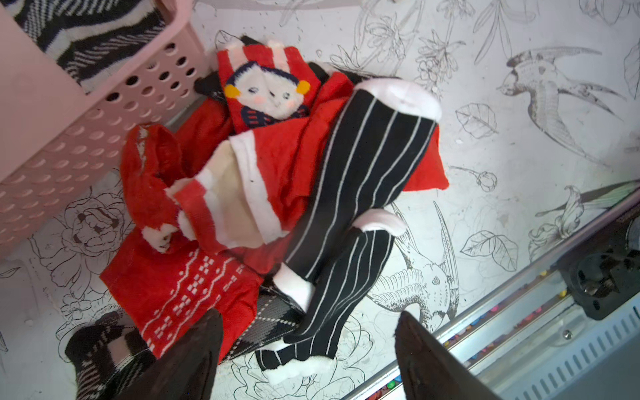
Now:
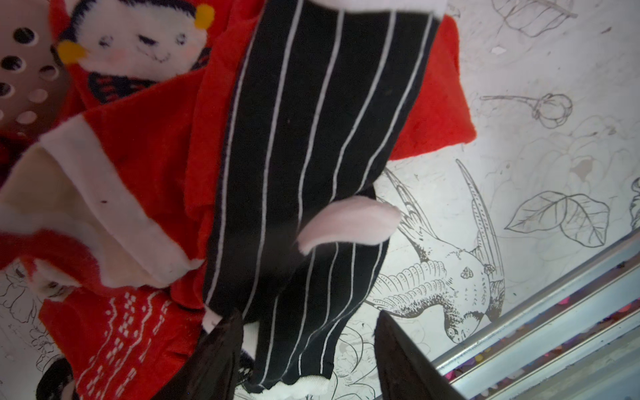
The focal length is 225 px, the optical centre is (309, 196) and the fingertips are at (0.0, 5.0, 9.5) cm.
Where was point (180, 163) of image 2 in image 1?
[288, 170]
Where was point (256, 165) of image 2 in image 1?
[337, 177]
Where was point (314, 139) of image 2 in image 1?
[372, 169]
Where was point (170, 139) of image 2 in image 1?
[286, 154]
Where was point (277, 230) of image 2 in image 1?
[341, 218]
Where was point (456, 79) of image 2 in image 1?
[437, 152]
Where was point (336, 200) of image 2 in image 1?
[373, 207]
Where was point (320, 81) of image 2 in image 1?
[380, 140]
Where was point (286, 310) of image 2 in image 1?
[334, 275]
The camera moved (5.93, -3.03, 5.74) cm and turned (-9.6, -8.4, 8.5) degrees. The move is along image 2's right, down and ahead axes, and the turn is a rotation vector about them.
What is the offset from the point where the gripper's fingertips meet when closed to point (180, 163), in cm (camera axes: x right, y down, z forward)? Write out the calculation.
Match in image 1: (288, 170)
Lens distortion: small
Without the rotation = (288, 170) rotated by (9.6, 8.4, -8.5) degrees = (314, 132)
Shift in x = 314 − 180 = 134 px
Pixels from centre = 314 − 309 = 5 px
Depth = (focal length × move right − pixels from centre × move ahead) ÷ shift = (225 × 5.93 − 5 × 5.74) ÷ 134 = (1334.25 − 28.7) ÷ 134 = 1305.55 ÷ 134 = 9.7 cm
Right of the camera = (x − centre x) × depth ÷ focal length = (180 − 309) × 9.7 ÷ 225 = -5.6 cm
Down from the camera = (y − centre y) × depth ÷ focal length = (163 − 196) × 9.7 ÷ 225 = -1.4 cm
Offset = (right, down, depth) − fingertips = (-5.6, -1.4, 9.7) − (0.0, 5.0, 9.5) = (-5.6, -6.4, 0.2) cm
If I closed now, would that point be between the fingertips? no
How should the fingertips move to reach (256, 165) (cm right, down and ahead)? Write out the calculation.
Match in image 1: (337, 177)
Lens distortion: small
Without the rotation = (337, 177) rotated by (9.6, 8.4, -8.5) degrees = (366, 130)
Shift in x = 366 − 256 = 110 px
Pixels from centre = 366 − 309 = 57 px
Depth = (focal length × move right − pixels from centre × move ahead) ÷ shift = (225 × 5.93 − 57 × 5.74) ÷ 110 = (1334.25 − 327.18) ÷ 110 = 1007.07 ÷ 110 = 9.2 cm
Right of the camera = (x − centre x) × depth ÷ focal length = (256 − 309) × 9.2 ÷ 225 = -2.2 cm
Down from the camera = (y − centre y) × depth ÷ focal length = (165 − 196) × 9.2 ÷ 225 = -1.3 cm
Offset = (right, down, depth) − fingertips = (-2.2, -1.3, 9.2) − (0.0, 5.0, 9.5) = (-2.2, -6.3, -0.3) cm
If I closed now, would that point be between the fingertips? no
